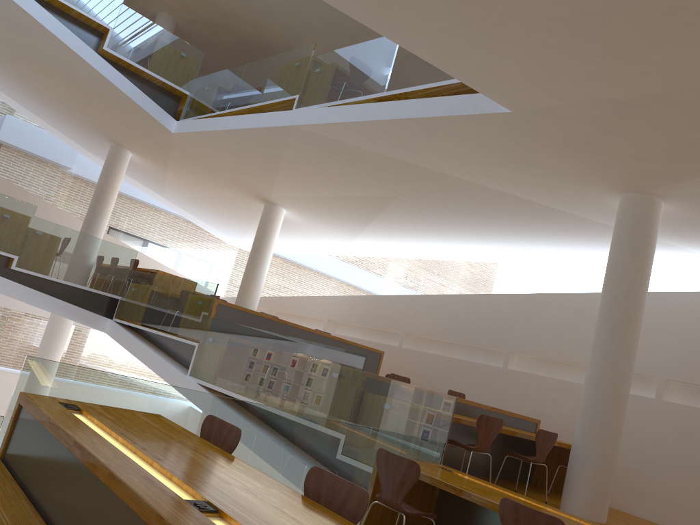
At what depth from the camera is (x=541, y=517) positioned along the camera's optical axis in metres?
3.04

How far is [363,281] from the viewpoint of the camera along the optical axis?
12.1m

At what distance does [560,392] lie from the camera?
822 centimetres

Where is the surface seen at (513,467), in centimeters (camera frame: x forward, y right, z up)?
(730, 197, -247)

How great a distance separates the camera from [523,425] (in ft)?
24.6

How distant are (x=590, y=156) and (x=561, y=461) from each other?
3.79 metres

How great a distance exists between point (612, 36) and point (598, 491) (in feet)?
13.4

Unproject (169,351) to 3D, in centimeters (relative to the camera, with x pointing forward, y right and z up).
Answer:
(858, -256, -126)

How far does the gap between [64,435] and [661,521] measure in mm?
6828

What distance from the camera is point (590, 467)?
5751mm

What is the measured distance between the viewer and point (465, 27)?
13.7 ft

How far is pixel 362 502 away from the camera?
7.68 feet

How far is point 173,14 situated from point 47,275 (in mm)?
6478

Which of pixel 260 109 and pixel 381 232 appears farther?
pixel 381 232

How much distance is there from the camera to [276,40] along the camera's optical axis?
39.9 feet

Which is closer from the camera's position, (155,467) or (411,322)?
(155,467)

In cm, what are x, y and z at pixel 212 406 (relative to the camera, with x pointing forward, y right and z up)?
(370, -84, -88)

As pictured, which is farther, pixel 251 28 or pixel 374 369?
pixel 251 28

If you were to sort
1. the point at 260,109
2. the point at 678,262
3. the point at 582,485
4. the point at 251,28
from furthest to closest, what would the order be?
the point at 251,28
the point at 260,109
the point at 678,262
the point at 582,485

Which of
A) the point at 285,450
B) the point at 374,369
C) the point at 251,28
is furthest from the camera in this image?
the point at 251,28

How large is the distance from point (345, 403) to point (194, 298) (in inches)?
128

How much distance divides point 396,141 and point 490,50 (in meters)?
2.68

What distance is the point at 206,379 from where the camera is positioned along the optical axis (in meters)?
7.37
